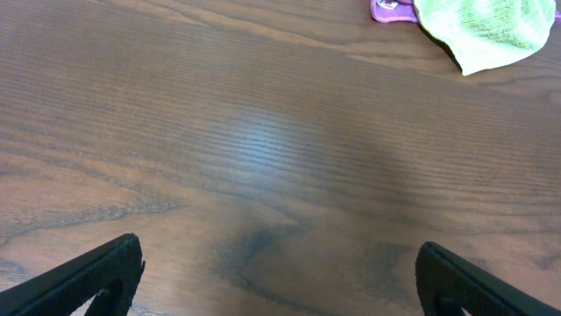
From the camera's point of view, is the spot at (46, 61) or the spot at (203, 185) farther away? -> spot at (46, 61)
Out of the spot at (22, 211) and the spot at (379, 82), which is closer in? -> spot at (22, 211)
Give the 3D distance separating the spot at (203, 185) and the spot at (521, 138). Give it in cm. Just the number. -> 28.9
